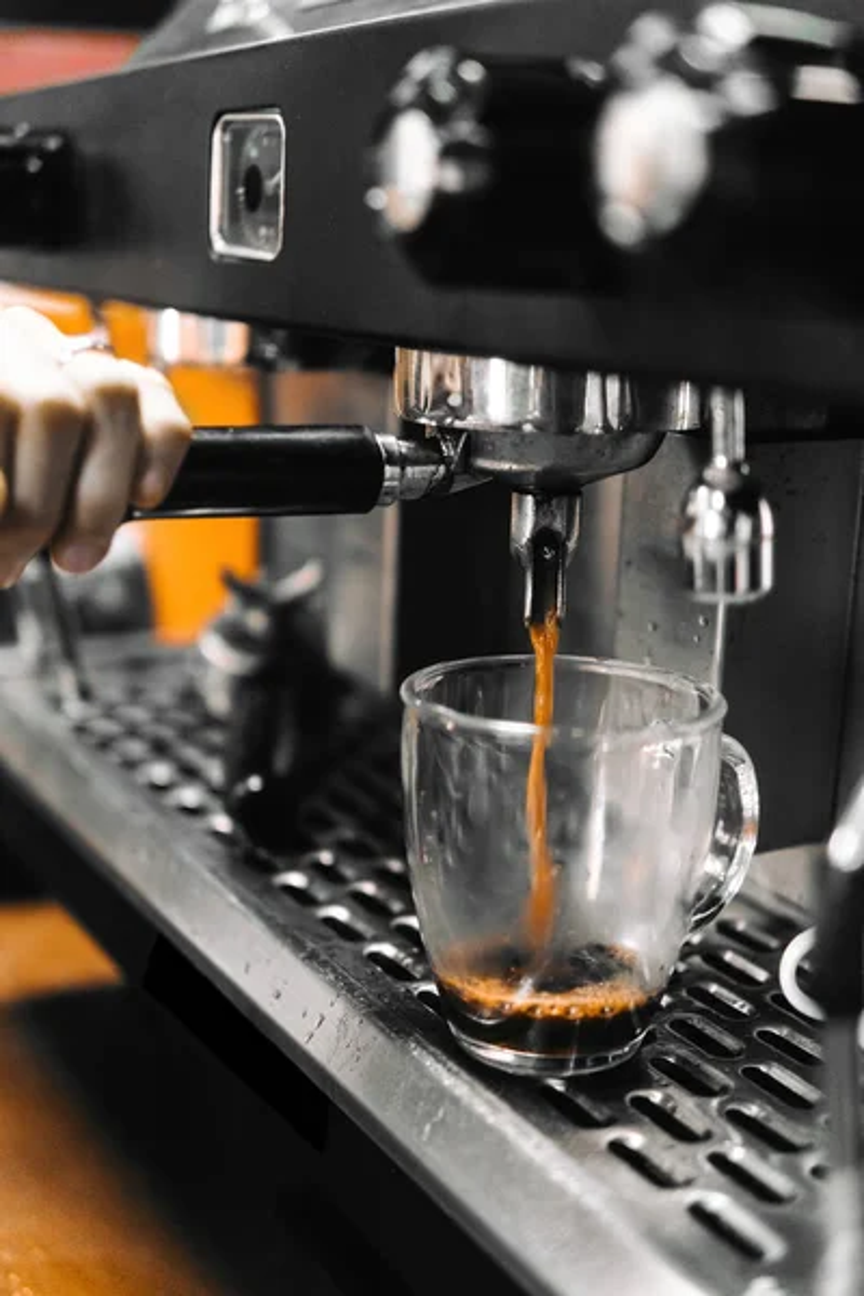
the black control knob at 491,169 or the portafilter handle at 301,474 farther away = portafilter handle
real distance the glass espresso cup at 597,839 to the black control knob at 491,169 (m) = 0.201
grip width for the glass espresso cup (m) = 0.089
